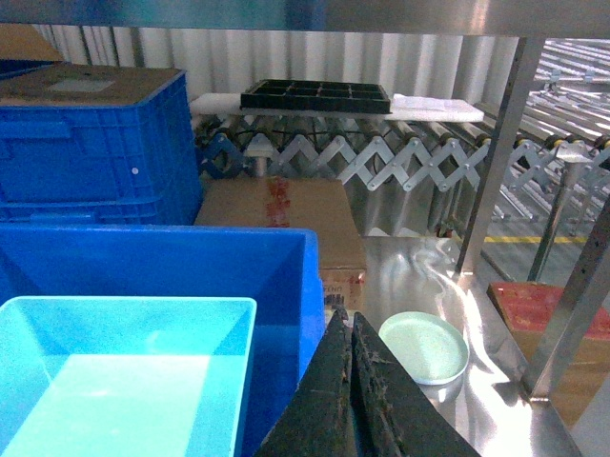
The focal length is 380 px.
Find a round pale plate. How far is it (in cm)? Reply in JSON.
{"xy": [426, 345], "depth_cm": 80.4}
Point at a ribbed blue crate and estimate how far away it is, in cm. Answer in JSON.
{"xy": [107, 375], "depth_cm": 51.2}
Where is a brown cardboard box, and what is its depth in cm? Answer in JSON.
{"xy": [278, 211], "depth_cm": 92.9}
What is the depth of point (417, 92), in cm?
152.3
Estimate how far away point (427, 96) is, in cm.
155.2
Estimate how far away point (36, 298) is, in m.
0.488
